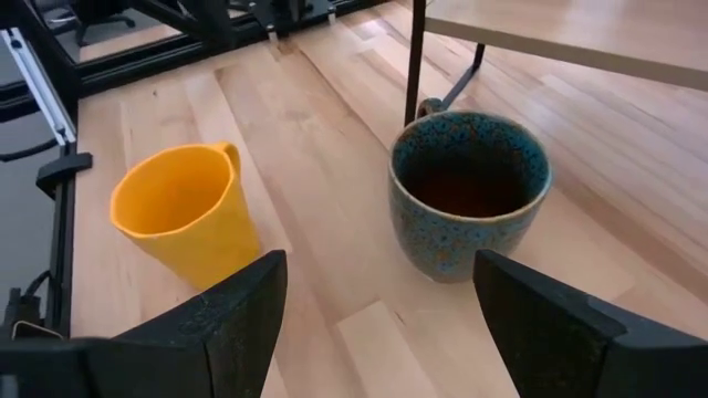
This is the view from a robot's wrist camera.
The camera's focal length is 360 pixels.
Is the gap between the fingertips and the dark teal-glazed mug at (470,177) smaller than 9 cm? Answer: no
